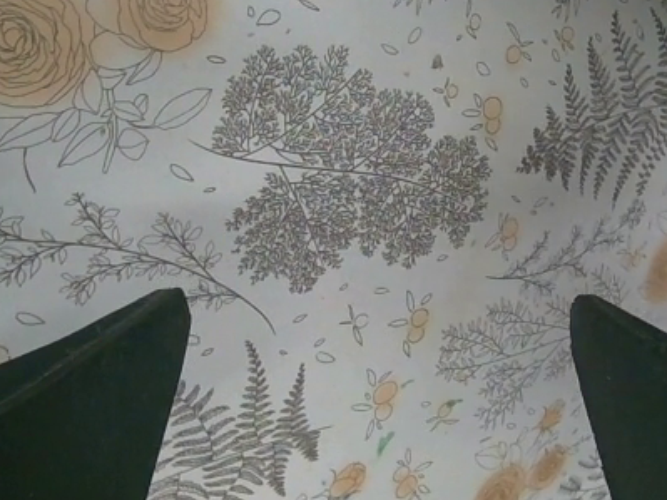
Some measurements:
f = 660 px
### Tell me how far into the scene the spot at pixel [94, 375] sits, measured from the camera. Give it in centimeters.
Depth: 10.6 centimeters.

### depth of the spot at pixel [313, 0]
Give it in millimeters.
About 215 millimeters.

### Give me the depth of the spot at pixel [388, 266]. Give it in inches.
Its depth is about 10.6 inches.

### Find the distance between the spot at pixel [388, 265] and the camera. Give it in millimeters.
Around 269 millimeters.

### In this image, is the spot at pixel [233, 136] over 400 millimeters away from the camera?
no

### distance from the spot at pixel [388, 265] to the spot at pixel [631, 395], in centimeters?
~16.2 centimeters

